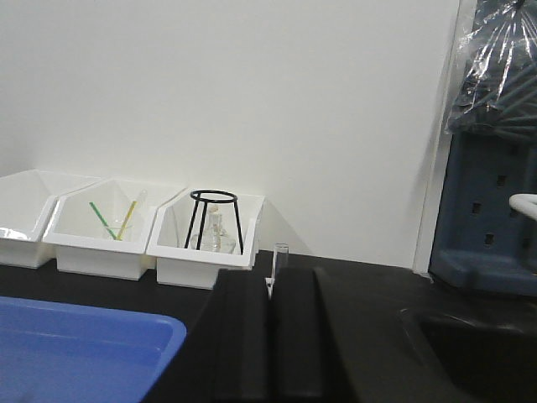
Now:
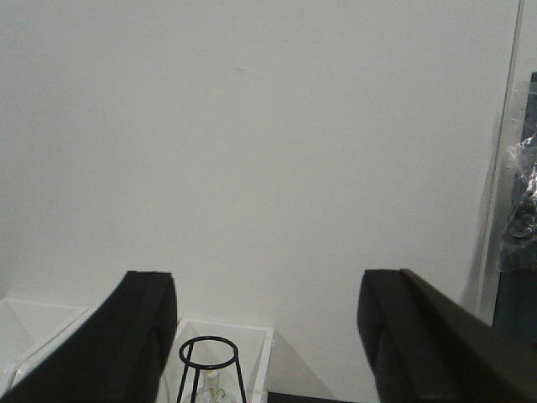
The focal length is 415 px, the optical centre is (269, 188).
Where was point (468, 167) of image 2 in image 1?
[429, 60]
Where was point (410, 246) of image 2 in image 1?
[379, 127]
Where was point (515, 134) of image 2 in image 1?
[466, 27]
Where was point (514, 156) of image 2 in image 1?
[464, 45]
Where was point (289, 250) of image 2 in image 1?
[280, 131]
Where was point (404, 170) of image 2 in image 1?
[376, 62]
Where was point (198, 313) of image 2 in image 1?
[202, 185]
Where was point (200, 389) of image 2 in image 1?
[206, 226]
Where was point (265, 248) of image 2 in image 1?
[259, 128]
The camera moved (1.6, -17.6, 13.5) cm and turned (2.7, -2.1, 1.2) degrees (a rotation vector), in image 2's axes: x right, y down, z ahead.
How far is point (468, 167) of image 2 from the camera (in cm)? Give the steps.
Match in image 1: (429, 60)
Lens distortion: small
Corrected for the turn = (429, 60) rotated by (-2.7, 2.1, -1.2) degrees = (442, 76)
Disparity in y = 76 - 167 = -91 px
Pixels from centre = 76 - 188 = -112 px
Depth = (focal length * move down - pixels from centre * move ahead) / disparity = (415 * (-17.6) - (-112) * 13.5) / (-91) = (-7304 - (-1512)) / (-91) = -5792 / (-91) = 63.6 cm
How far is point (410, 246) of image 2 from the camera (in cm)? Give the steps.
Match in image 1: (379, 127)
Lens distortion: small
Corrected for the turn = (379, 127) rotated by (-2.7, 2.1, -1.2) degrees = (394, 144)
Disparity in y = 144 - 246 = -102 px
Pixels from centre = 144 - 188 = -44 px
Depth = (focal length * move down - pixels from centre * move ahead) / disparity = (415 * (-17.6) - (-44) * 13.5) / (-102) = (-7304 - (-594)) / (-102) = -6710 / (-102) = 65.8 cm
